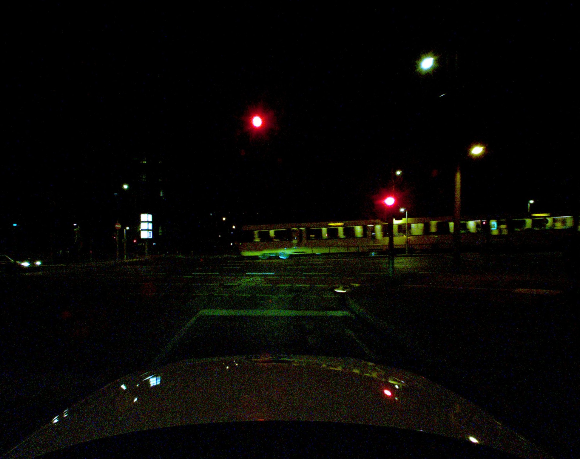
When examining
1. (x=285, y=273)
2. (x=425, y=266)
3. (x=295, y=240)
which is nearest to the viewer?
(x=285, y=273)

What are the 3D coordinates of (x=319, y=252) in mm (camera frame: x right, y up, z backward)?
(2827, -2189, -28283)

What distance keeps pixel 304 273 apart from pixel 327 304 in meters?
7.87

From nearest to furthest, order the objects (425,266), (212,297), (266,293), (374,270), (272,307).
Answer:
(272,307) < (212,297) < (266,293) < (374,270) < (425,266)

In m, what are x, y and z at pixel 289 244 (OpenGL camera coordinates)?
(-0.04, -1.45, -28.26)

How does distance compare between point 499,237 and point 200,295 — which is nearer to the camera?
point 200,295

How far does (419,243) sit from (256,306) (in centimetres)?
2469

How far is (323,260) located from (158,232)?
47.4 meters

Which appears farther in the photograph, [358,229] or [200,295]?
[358,229]

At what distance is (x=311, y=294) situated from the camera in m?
9.11

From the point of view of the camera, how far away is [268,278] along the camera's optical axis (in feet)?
43.4

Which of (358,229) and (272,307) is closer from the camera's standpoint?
(272,307)

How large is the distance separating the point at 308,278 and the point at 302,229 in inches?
613

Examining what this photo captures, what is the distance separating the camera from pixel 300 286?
10.7 m

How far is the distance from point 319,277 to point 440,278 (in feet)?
16.2

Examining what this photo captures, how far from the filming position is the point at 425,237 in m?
28.2

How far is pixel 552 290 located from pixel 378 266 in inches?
445

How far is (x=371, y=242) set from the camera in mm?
28273

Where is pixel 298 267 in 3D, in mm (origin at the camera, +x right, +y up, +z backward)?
(530, -2406, -18359)

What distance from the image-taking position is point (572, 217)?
93.1 ft

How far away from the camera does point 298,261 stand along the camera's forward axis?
24220 mm

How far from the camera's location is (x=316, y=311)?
6670 mm

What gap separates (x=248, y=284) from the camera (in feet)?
37.0
